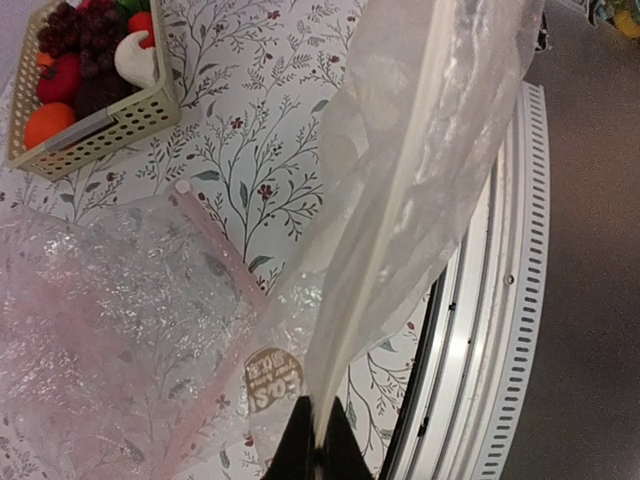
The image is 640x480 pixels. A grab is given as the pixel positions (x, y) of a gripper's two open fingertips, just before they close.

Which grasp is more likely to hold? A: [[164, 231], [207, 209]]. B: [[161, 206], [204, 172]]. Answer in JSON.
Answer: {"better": "B", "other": "slips"}

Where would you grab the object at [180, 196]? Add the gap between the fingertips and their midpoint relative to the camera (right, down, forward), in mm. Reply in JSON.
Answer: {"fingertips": [[171, 224], [195, 169]], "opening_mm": 63, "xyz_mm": [-138, -40, 333]}

